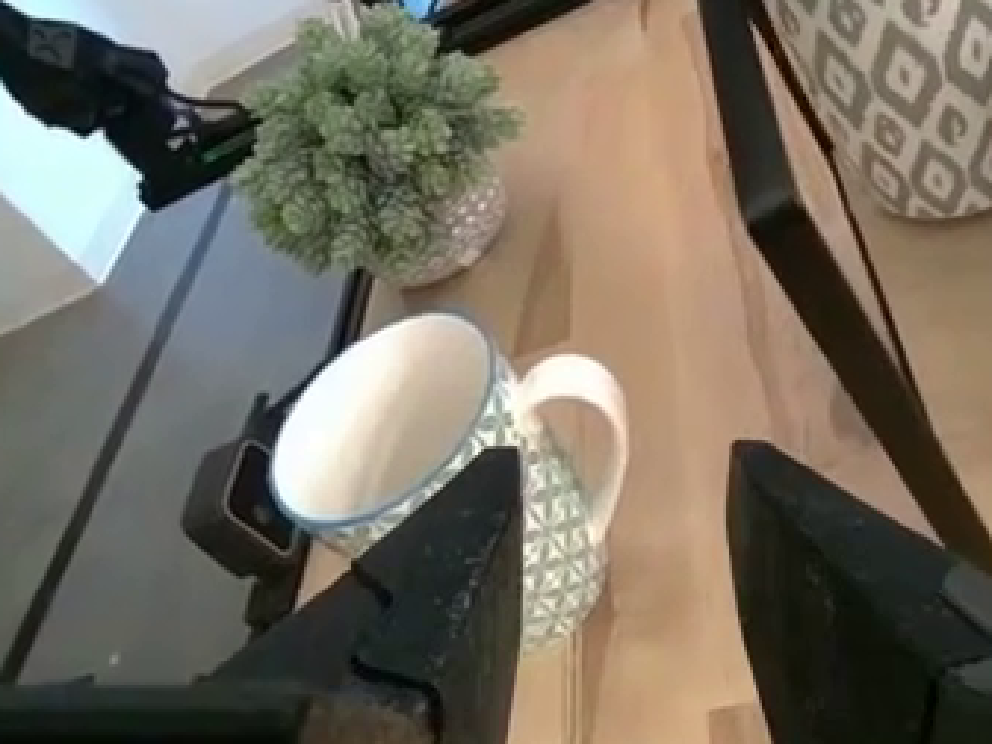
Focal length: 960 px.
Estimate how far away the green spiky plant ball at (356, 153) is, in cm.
47.8
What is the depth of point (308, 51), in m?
0.475
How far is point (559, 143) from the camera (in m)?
0.587
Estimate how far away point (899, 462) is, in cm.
22.0
